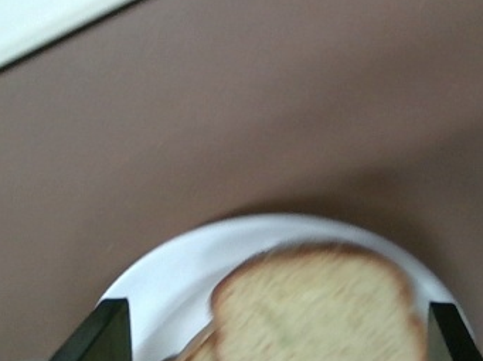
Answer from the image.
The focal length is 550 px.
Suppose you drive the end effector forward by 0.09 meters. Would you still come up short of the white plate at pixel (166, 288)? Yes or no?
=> Yes.
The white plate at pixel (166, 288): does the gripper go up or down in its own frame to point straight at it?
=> Down.
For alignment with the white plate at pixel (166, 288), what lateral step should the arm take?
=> Left 2.7 inches.
